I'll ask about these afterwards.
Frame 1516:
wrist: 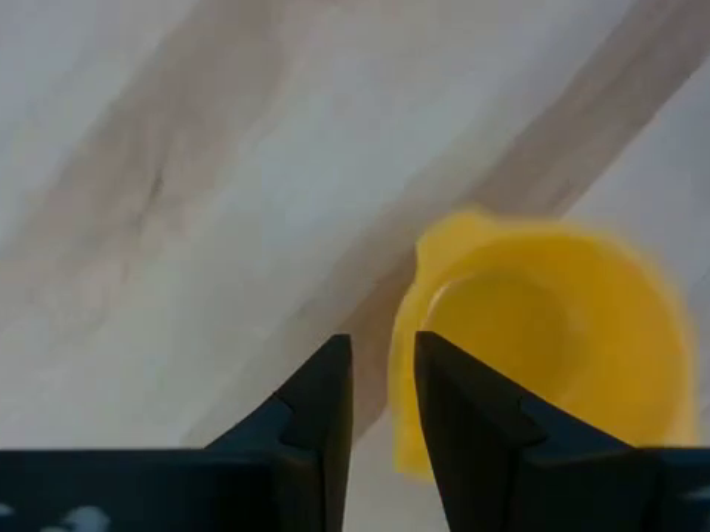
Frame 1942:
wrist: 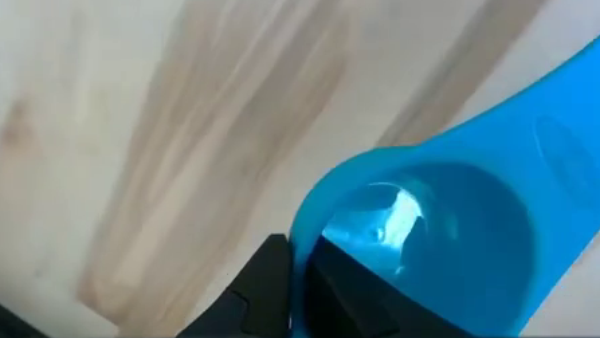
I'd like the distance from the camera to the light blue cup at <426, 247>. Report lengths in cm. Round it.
Estimated at 13 centimeters.
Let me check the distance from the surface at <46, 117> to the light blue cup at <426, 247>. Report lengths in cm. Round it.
Close to 16 centimeters.
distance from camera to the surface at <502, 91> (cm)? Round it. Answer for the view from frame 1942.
Somewhere near 16 centimeters.
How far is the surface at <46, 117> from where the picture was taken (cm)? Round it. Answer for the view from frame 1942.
17 centimeters.
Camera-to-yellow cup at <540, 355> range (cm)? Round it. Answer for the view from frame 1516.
Close to 15 centimeters.
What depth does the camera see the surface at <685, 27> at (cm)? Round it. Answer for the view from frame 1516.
It's roughly 16 centimeters from the lens.
